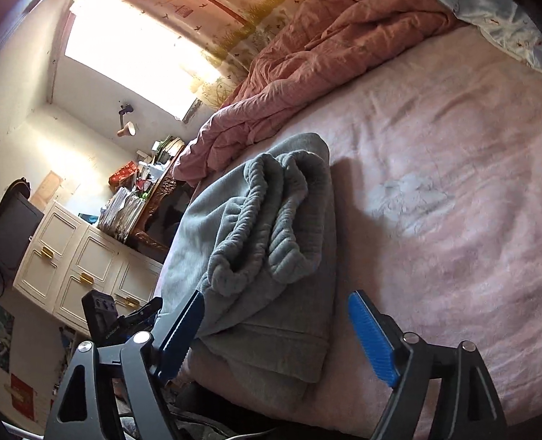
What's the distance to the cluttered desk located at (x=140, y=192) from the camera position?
1383 mm
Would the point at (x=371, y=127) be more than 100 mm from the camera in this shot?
yes
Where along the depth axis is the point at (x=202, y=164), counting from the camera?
835 mm
